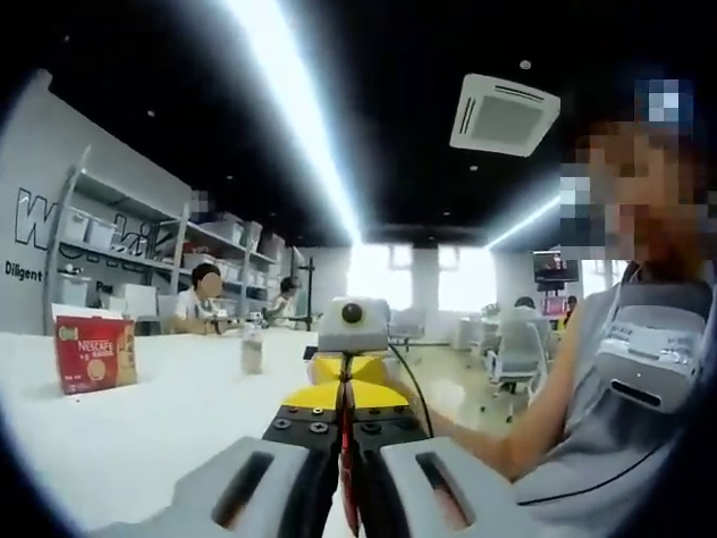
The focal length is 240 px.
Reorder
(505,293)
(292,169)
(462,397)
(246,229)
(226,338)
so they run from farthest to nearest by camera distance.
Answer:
(505,293) > (246,229) > (292,169) > (462,397) > (226,338)

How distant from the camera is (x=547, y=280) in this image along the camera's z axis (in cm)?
212.8

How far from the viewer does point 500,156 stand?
7.303 feet

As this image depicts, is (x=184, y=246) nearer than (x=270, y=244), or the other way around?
(x=184, y=246)

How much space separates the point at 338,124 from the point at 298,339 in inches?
79.15

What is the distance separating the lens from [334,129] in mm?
2163

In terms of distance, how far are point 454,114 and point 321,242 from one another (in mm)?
4045

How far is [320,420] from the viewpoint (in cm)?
6.8

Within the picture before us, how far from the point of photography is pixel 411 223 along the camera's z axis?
4499 millimetres

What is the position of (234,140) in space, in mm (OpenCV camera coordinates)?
(-1388, -1458, 2153)

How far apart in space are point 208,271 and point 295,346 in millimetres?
851

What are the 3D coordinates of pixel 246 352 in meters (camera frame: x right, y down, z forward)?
(-0.370, 0.276, 0.701)

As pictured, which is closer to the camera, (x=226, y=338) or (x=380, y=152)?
(x=226, y=338)

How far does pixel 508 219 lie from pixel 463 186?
164.4 cm

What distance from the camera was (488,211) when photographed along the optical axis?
3742mm

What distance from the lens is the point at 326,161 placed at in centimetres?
249.5

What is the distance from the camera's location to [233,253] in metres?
3.56

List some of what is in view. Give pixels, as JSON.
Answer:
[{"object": "red coffee pouch", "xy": [349, 507]}]
